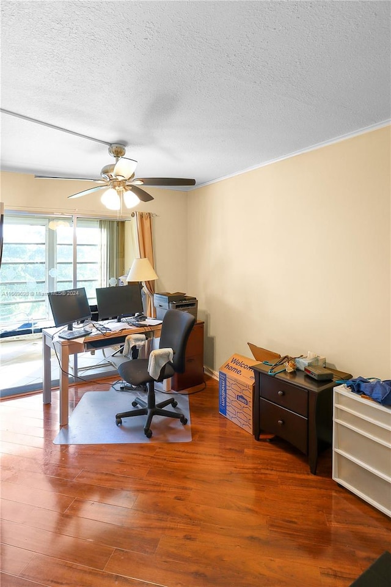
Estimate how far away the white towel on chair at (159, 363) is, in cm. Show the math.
Edges: (171, 348), (149, 375)
Actual span ≈ 31.2 cm
Span in pixels = √((171 - 149)² + (375 - 348)²) = 35 px
Focal length ≈ 310 px
Distance from the camera = focal length × actual span / span in pixels = 310 × 31.2 / 35 = 276.3 cm
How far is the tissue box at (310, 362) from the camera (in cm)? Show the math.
Edges: (295, 365), (325, 359)
Actual span ≈ 25.3 cm
Span in pixels = √((325 - 295)² + (365 - 359)²) = 31 px
Distance from the camera = focal length × actual span / span in pixels = 310 × 25.3 / 31 = 253.0 cm
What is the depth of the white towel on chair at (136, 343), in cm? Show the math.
Edges: (124, 344), (145, 344)
Actual span ≈ 22.9 cm
Span in pixels = 145 - 124 = 21 px
Distance from the camera = focal length × actual span / span in pixels = 310 × 22.9 / 21 = 338.0 cm
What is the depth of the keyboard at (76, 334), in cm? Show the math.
Edges: (58, 336), (90, 331)
Actual span ≈ 33.5 cm
Span in pixels = √((90 - 58)² + (336 - 331)²) = 32 px
Distance from the camera = focal length × actual span / span in pixels = 310 × 33.5 / 32 = 324.5 cm
